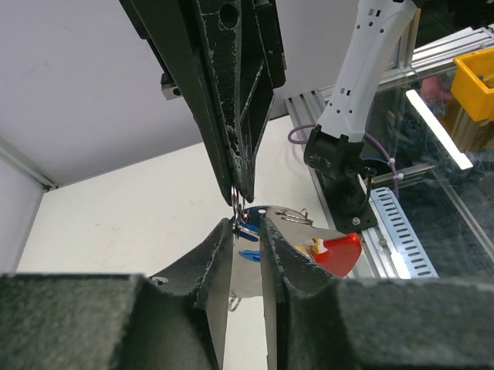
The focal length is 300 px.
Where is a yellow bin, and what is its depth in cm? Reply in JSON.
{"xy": [471, 90], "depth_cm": 56.0}
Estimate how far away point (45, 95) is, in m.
0.664
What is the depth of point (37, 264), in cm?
68.4
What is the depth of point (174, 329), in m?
0.046
